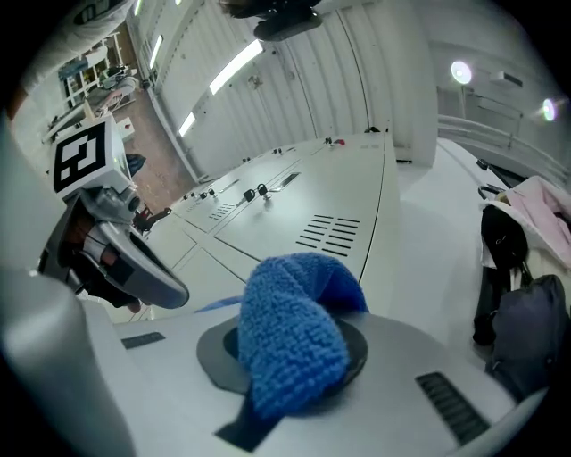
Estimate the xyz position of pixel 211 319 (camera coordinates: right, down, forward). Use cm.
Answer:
(-8.3, 10.2, 12.0)

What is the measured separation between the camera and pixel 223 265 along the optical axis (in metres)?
0.182

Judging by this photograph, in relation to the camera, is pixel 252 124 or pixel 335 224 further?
pixel 252 124

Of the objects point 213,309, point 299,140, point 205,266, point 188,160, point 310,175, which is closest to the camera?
point 213,309

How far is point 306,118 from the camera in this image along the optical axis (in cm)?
171.9

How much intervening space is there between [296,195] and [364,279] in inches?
8.04

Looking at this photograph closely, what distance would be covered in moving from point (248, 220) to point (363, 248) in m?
0.203

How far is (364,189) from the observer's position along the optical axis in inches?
8.35

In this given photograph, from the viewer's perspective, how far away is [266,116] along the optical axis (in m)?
2.008

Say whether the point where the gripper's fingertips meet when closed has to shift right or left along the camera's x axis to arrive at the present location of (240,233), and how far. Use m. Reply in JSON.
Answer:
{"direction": "left", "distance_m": 0.074}

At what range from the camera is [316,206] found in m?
0.218

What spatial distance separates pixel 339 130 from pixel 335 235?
2.089 meters

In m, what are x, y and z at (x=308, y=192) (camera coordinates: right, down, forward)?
(0.044, -0.070, 0.263)

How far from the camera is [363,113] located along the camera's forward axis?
1260 mm

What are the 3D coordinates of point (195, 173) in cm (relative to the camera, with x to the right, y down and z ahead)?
(-355.0, -211.6, 450.5)

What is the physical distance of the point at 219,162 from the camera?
11.500 feet

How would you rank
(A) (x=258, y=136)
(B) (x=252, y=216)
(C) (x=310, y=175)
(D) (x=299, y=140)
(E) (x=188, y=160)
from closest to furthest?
(B) (x=252, y=216)
(C) (x=310, y=175)
(D) (x=299, y=140)
(A) (x=258, y=136)
(E) (x=188, y=160)

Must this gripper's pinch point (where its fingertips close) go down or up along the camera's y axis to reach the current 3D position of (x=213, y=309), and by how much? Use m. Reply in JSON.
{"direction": "down", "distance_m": 0.045}

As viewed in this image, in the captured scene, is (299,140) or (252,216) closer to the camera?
(252,216)

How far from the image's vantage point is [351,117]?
4.525 feet

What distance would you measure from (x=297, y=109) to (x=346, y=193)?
229.2 centimetres

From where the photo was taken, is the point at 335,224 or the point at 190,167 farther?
the point at 190,167

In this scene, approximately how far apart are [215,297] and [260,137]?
294.6 cm

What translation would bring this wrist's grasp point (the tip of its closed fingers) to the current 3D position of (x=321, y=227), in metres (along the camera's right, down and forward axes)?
(0.055, -0.053, 0.072)

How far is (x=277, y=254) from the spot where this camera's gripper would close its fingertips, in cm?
6.3

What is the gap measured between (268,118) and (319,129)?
101.1 centimetres

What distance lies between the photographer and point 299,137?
79.10 inches
